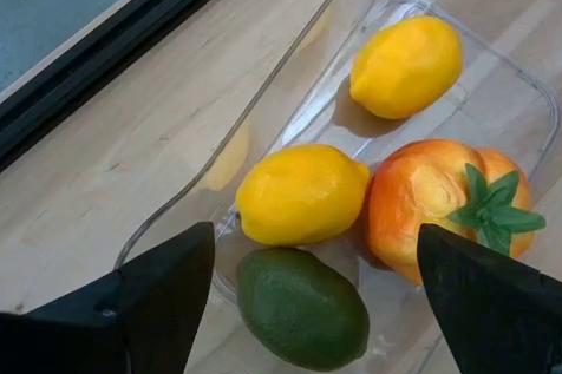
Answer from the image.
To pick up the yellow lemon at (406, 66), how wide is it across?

0.062 meters

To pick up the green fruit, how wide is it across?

0.053 meters

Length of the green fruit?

0.080 meters

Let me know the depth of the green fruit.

0.191 meters

